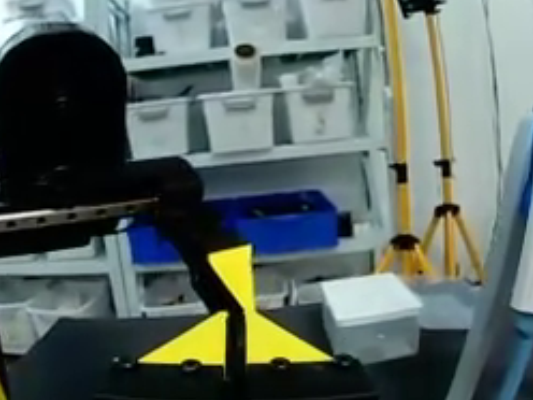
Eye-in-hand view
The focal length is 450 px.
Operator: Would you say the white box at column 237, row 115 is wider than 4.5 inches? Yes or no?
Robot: Yes
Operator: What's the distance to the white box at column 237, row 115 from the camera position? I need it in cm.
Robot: 172.6
